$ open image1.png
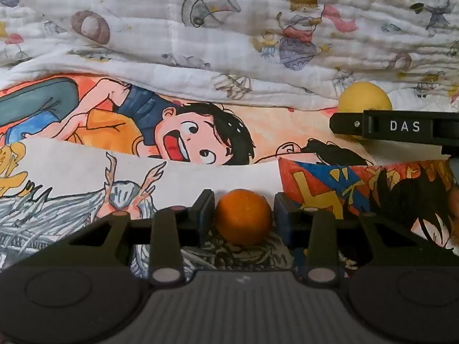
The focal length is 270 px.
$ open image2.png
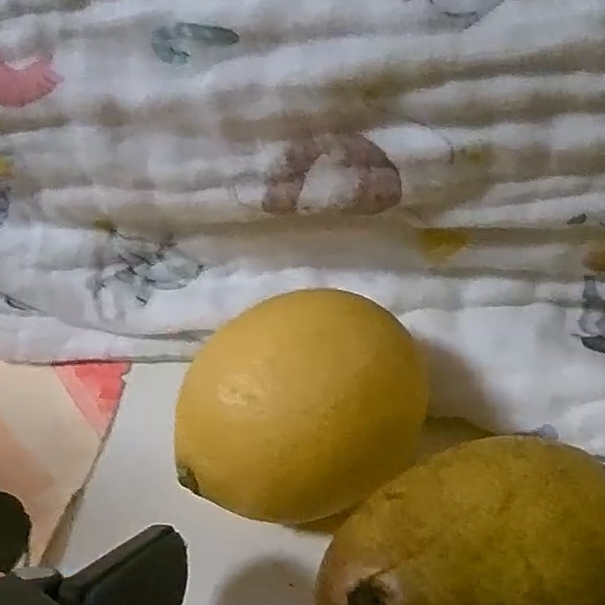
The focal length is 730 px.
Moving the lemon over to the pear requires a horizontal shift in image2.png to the right.
